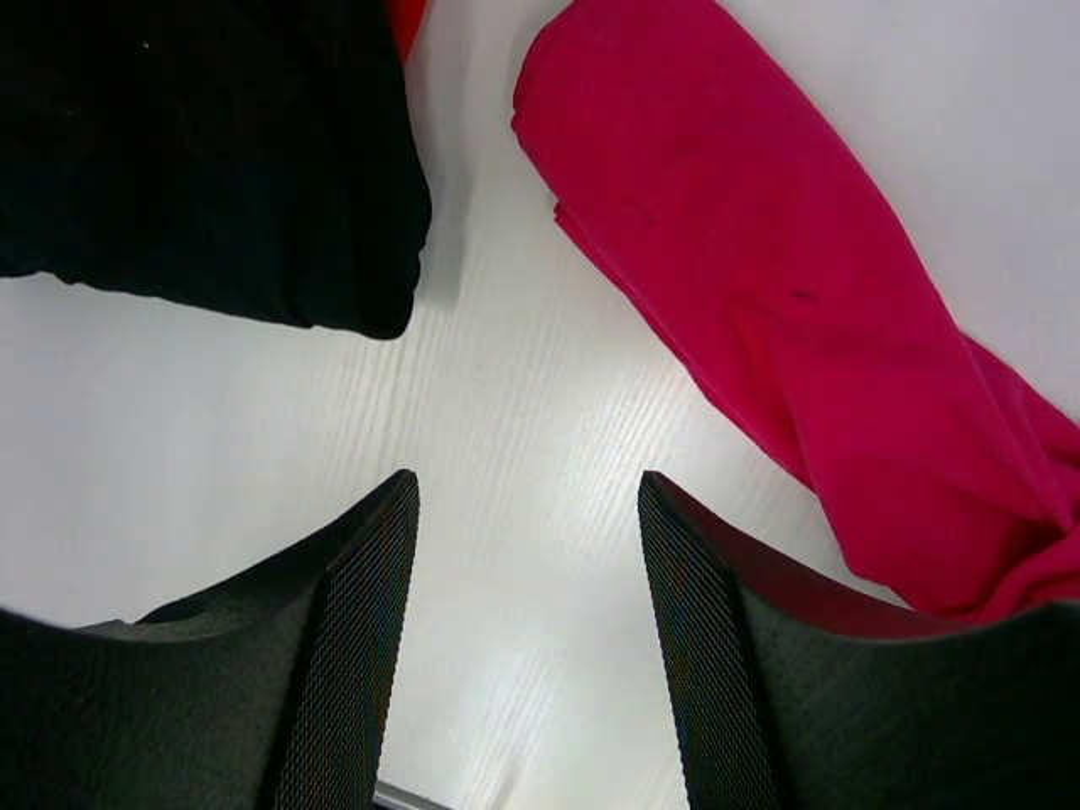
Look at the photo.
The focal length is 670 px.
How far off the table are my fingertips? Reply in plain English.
I'd estimate 17.8 centimetres.
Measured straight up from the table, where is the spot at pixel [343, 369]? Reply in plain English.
It's 0.0 centimetres up.
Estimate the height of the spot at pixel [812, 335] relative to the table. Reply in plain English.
It's 3.3 centimetres up.
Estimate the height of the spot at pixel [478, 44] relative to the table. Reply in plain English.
It's 0.0 centimetres up.
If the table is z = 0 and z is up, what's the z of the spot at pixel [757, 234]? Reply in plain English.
Its height is 2.8 centimetres.
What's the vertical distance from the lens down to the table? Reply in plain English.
It's 31.2 centimetres up.
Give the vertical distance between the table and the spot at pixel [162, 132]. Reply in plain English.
It's 8.1 centimetres up.
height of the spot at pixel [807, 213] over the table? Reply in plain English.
It's 2.6 centimetres up.
